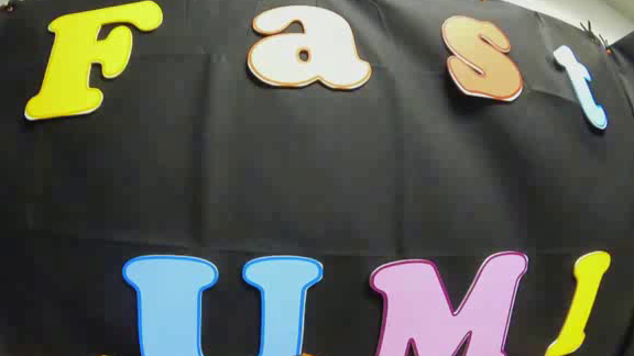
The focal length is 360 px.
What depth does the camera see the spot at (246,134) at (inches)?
Maybe 20.2 inches.

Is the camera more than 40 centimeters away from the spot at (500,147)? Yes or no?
Yes

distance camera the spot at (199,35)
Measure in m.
Its depth is about 0.552 meters.

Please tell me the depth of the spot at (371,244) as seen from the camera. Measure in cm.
51.0 centimeters.

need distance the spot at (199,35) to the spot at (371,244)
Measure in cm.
About 48.4 centimeters, straight-line.

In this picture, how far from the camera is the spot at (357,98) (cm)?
About 56.1 centimeters.

